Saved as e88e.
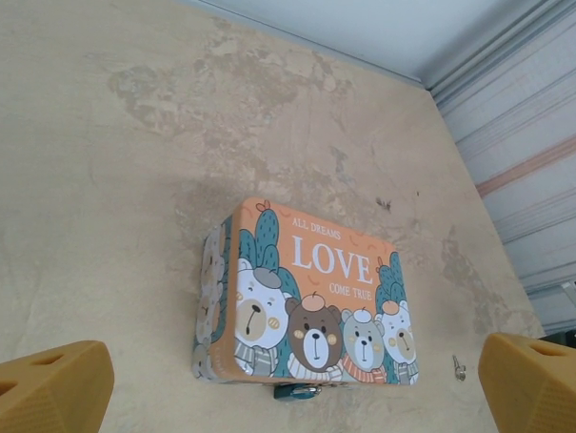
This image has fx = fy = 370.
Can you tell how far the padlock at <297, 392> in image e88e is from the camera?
287 millimeters
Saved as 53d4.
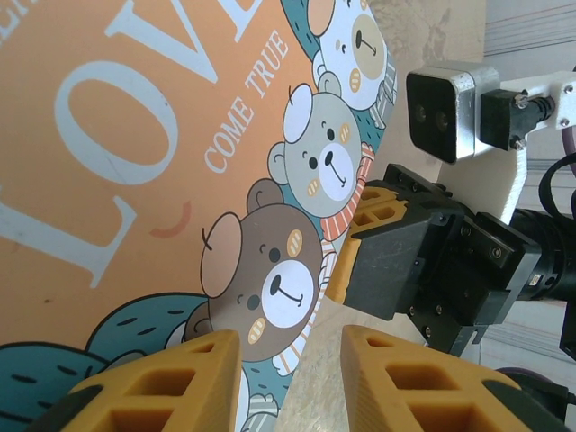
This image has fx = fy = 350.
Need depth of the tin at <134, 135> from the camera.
73 millimeters
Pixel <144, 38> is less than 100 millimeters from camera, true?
Yes
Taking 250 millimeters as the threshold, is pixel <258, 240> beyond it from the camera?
No
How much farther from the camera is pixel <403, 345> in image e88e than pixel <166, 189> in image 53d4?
232 millimeters
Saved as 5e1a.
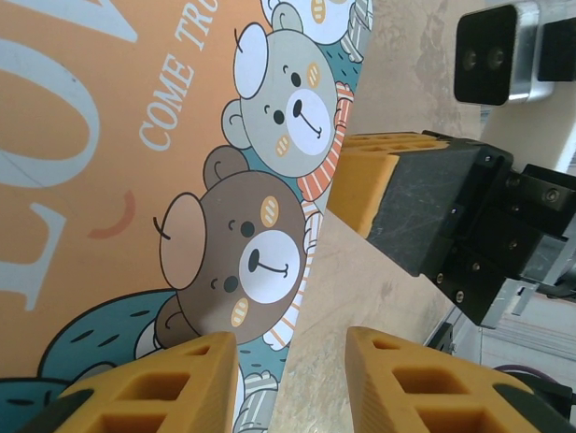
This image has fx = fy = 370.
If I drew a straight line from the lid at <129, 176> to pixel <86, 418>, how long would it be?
43 millimeters
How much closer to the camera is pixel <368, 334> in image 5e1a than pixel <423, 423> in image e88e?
302 millimeters
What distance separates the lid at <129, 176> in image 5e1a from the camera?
73 millimeters
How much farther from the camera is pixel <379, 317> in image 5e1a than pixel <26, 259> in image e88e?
102 millimeters
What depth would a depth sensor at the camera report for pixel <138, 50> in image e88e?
376 millimeters
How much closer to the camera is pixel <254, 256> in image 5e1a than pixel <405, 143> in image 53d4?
237 millimeters
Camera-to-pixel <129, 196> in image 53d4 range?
74 millimeters
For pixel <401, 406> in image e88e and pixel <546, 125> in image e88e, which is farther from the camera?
Pixel <546, 125> in image e88e
